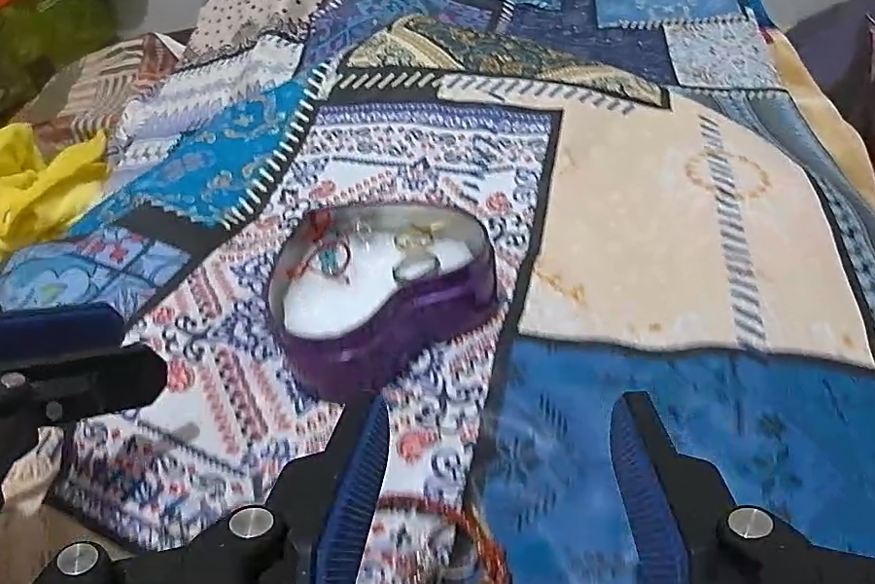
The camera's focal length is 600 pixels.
Query: Judging by the image, how wide do you think the purple heart-shaped jewelry box is (inches)?
Result: approximately 3.8 inches
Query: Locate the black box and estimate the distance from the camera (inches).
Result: not visible
